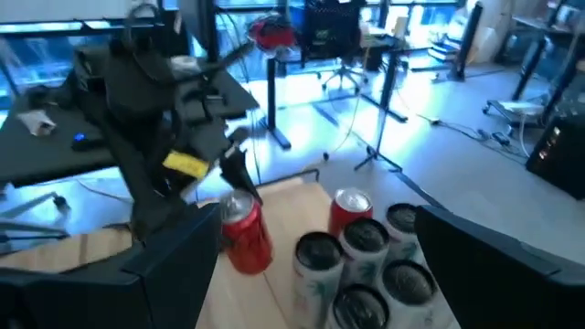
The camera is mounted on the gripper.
Query: Pulled directly away from the camera, would the red can at (352,208) lead the way ahead of the silver can at (358,310)?
Result: Yes
Query: If a point cloud filter discards everything nearer than a cutoff distance, which of the red can at (352,208) or the silver can at (358,310) could survive while the other is cut?
Result: The red can
